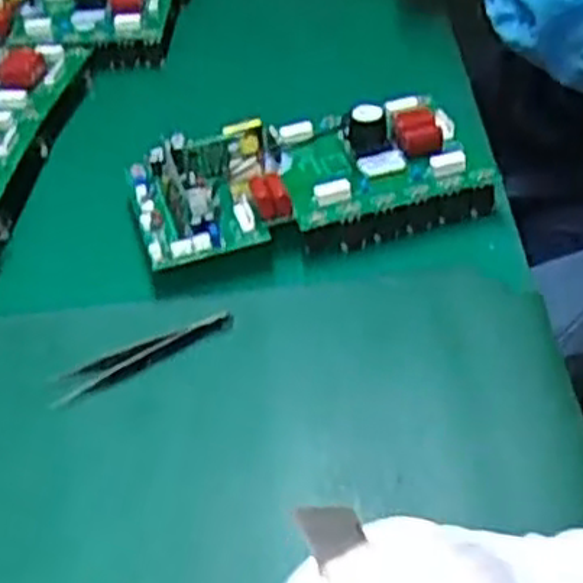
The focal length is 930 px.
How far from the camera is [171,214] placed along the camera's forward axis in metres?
0.603

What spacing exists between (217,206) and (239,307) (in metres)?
0.071

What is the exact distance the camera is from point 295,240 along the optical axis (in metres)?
0.590

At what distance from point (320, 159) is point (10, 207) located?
0.207m

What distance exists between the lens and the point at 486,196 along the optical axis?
1.997 feet

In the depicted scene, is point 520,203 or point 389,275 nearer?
point 389,275

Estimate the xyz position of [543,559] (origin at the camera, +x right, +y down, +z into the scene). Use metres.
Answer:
(0.090, 0.096, 0.322)

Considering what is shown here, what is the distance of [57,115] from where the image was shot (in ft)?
2.608

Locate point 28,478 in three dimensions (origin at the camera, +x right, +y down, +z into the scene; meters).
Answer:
(-0.132, 0.094, 0.470)

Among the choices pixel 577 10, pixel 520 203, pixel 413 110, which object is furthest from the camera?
pixel 520 203

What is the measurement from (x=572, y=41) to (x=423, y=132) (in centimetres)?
25.8

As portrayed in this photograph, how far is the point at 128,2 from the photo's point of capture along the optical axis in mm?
847

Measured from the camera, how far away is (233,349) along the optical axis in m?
0.527

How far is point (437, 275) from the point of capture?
1.864ft

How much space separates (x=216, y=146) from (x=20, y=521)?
0.922 ft

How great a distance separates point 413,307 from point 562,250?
402 mm

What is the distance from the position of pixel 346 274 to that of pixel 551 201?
431 millimetres

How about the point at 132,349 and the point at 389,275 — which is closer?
the point at 132,349

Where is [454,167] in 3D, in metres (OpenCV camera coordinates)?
(0.106, -0.080, 0.600)

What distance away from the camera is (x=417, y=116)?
2.047ft

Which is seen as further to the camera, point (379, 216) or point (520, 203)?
point (520, 203)

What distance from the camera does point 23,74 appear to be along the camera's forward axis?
2.403ft

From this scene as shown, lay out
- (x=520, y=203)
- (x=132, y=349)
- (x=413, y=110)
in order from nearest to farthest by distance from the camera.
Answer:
(x=132, y=349) < (x=413, y=110) < (x=520, y=203)
